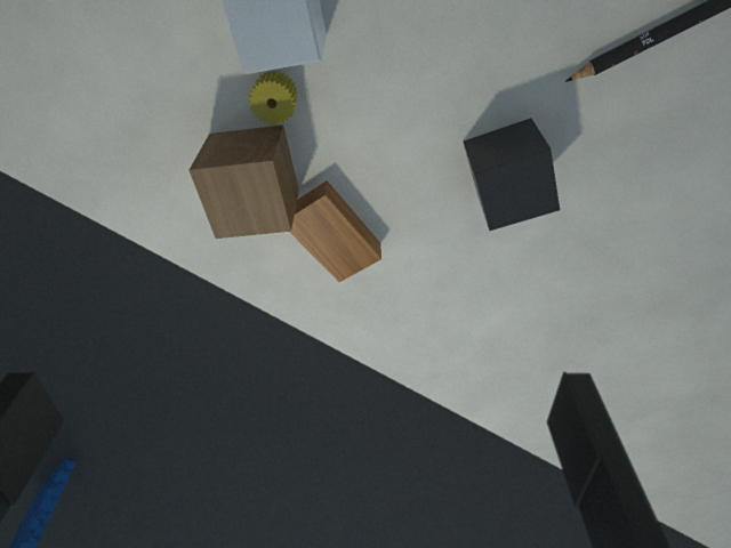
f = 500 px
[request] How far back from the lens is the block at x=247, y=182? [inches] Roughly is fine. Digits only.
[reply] 10
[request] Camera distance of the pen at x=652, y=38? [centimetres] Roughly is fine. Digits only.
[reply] 25
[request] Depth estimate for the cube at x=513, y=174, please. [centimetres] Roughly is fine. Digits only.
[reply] 26
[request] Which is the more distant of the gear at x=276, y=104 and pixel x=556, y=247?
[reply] pixel x=556, y=247
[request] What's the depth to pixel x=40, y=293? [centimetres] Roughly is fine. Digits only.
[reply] 154
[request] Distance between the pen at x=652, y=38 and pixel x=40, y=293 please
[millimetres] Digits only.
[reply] 1742
